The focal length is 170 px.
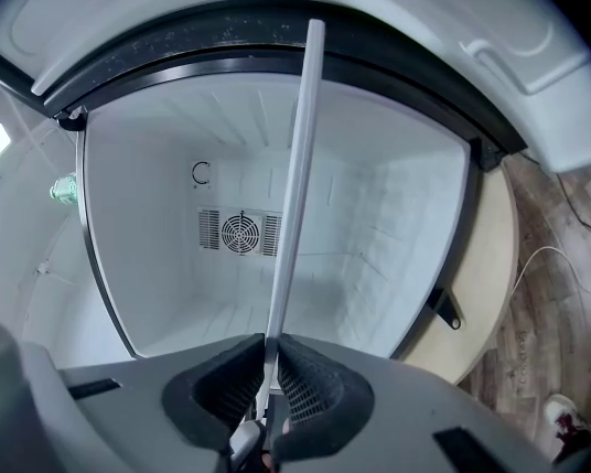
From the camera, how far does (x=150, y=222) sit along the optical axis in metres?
0.214

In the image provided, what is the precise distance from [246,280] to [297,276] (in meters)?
0.121

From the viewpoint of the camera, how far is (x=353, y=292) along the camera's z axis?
32.7 centimetres

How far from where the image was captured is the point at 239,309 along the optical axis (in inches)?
13.85

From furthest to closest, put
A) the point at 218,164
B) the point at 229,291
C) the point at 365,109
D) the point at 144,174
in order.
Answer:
the point at 229,291, the point at 218,164, the point at 144,174, the point at 365,109

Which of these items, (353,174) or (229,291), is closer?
(353,174)

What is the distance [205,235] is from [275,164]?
0.688 ft

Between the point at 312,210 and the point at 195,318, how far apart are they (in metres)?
0.338

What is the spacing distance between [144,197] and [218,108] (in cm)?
18.1

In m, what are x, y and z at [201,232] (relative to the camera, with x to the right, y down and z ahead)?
(-0.206, -0.013, 0.331)

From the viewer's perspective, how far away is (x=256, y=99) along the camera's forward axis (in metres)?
0.122

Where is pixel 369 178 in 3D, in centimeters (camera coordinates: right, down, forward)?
(14.6, -11.5, 31.0)

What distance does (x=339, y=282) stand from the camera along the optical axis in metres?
0.380

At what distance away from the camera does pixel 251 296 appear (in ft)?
1.249

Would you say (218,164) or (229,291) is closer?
(218,164)

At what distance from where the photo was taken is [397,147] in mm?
182

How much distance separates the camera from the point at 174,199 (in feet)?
0.900

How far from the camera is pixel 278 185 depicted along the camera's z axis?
31.6 cm

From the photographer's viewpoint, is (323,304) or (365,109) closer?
(365,109)

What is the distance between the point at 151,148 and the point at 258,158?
18.4cm

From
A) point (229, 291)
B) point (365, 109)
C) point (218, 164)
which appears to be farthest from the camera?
point (229, 291)

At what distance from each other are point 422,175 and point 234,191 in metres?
0.311

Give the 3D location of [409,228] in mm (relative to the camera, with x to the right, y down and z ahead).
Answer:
(152, -12, 203)
